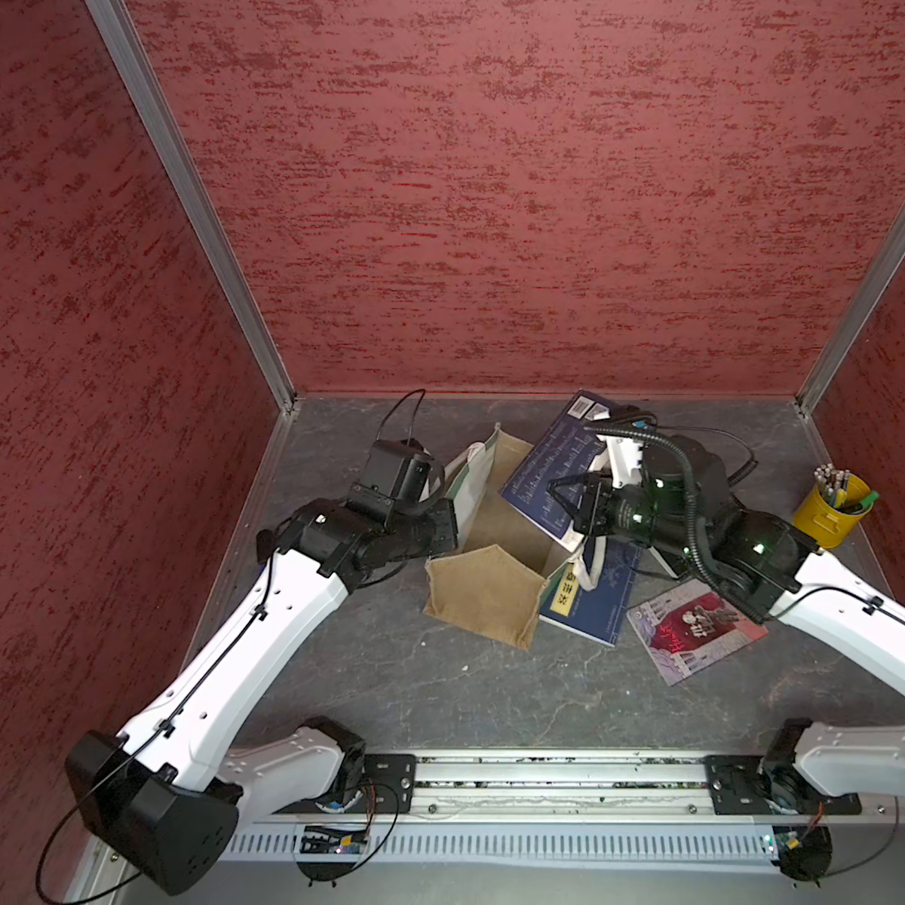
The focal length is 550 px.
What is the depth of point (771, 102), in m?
0.80
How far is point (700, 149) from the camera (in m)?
0.85
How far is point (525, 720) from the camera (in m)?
0.81
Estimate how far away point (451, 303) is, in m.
1.07
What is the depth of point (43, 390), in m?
0.64
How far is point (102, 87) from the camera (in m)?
0.73
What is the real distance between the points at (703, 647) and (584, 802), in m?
0.29
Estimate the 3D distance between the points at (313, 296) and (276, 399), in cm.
29.2
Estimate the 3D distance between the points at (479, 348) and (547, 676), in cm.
66.2
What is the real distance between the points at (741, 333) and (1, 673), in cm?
124.6
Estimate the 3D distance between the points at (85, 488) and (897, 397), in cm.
127.7
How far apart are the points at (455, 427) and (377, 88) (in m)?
0.62
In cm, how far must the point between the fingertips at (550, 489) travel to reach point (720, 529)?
22.3
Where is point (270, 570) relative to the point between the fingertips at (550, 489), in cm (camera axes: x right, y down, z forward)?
-25.3, 5.5, -21.2
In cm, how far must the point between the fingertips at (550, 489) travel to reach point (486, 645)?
34.4
